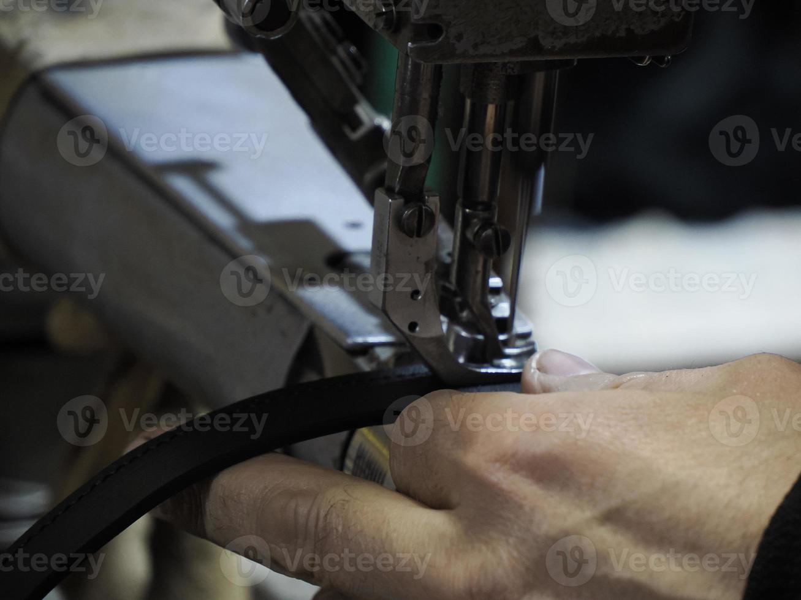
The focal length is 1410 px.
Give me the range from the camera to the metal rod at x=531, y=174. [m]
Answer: Close to 0.312 meters.
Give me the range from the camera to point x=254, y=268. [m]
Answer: Close to 0.354 meters.
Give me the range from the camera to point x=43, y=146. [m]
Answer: Close to 0.420 meters.
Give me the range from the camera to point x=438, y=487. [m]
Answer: Close to 0.286 meters.
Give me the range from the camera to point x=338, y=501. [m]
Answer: Close to 0.286 meters.
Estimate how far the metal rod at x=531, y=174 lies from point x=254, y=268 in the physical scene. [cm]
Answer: My estimate is 8.0 centimeters.
